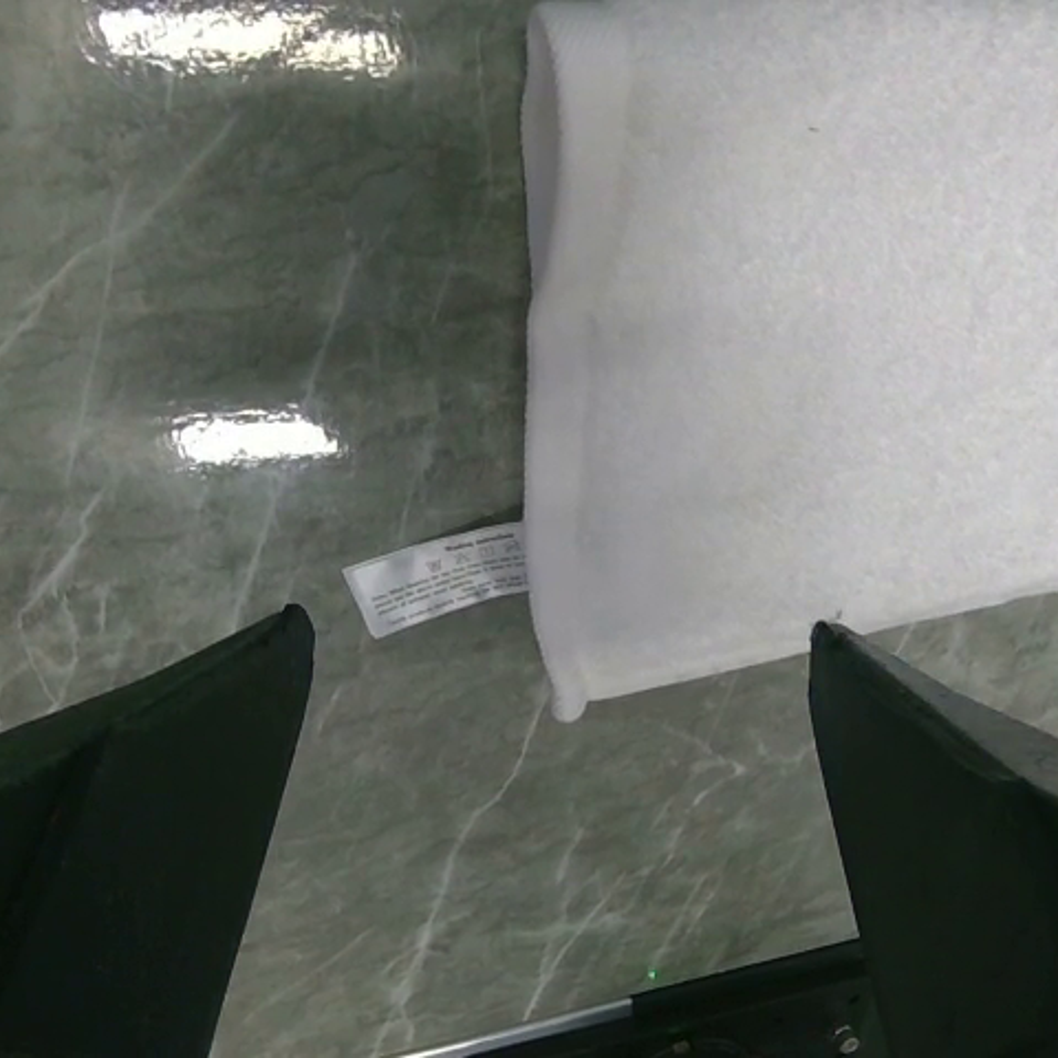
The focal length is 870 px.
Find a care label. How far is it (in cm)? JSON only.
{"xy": [435, 578], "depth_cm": 26.7}
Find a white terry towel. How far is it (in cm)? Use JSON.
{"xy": [915, 307], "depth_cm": 27.2}
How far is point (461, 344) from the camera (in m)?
0.24
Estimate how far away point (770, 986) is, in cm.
39.9
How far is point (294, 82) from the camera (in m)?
0.20
